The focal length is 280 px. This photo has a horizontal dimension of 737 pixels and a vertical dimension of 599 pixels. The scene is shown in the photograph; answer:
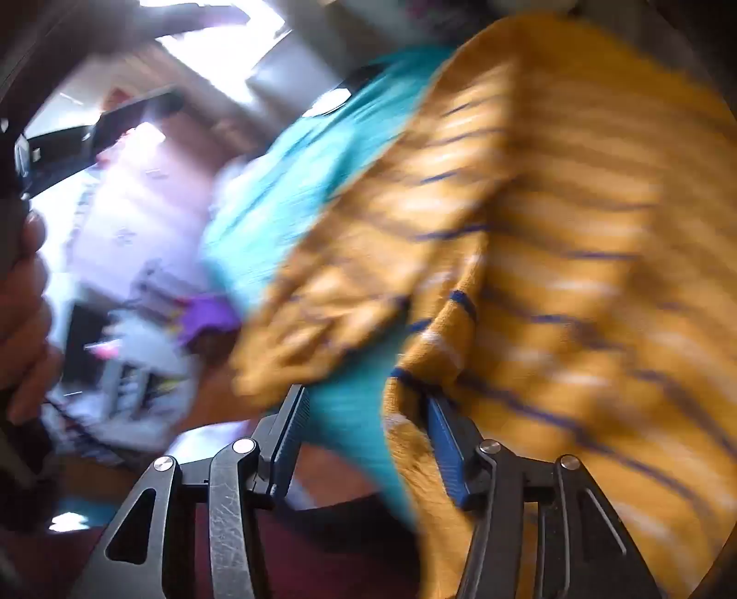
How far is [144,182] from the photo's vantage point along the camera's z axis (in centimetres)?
113.8

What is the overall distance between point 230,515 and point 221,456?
0.075 feet

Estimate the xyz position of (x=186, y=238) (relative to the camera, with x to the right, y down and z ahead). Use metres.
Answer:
(-1.135, -0.508, 1.512)

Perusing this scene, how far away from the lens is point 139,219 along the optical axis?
1.216 m

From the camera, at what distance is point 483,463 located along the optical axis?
68 mm

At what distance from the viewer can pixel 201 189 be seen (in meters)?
1.411

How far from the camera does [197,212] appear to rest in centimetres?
148.2

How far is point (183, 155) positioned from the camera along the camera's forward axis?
1.201 meters

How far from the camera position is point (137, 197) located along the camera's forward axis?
1.141m

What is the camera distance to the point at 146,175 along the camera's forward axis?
3.690 ft

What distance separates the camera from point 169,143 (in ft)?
3.632

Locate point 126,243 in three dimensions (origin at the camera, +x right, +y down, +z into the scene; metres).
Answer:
(-1.398, -0.434, 1.191)

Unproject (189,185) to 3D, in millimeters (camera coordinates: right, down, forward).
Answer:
(-1064, -802, 1350)
